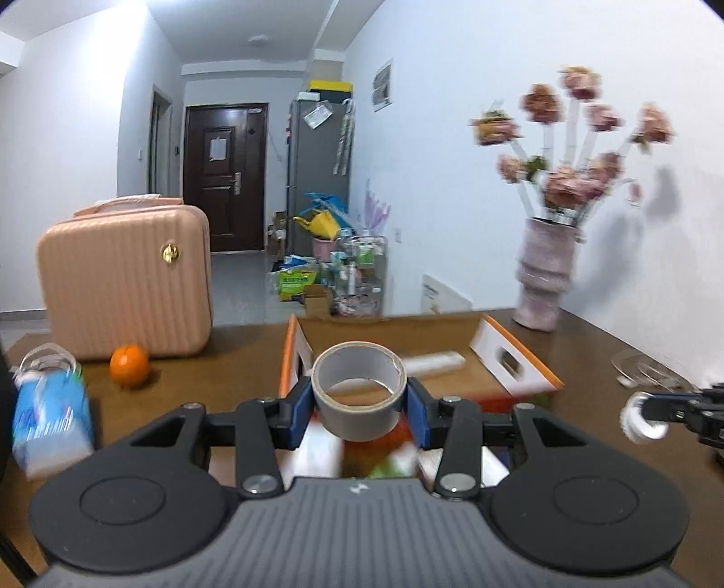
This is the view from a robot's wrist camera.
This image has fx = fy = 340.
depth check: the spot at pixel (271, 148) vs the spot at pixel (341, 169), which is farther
The spot at pixel (271, 148).
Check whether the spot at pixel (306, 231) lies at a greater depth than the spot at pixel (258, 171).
No.
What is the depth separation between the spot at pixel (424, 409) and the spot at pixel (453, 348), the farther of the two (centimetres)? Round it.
46 centimeters.
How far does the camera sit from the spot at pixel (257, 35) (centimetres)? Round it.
272 centimeters.
